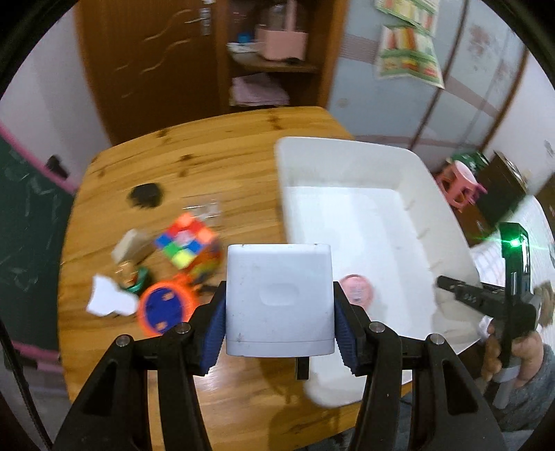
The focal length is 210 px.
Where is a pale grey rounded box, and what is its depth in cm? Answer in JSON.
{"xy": [278, 295], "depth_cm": 9.4}
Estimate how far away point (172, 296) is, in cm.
21.1
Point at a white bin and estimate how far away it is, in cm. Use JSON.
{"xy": [347, 147], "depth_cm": 29.8}
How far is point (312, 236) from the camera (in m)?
0.300
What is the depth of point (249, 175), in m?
0.363
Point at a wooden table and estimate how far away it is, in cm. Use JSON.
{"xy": [208, 156], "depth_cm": 38.6}
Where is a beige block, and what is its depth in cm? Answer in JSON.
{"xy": [130, 245], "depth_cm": 23.3}
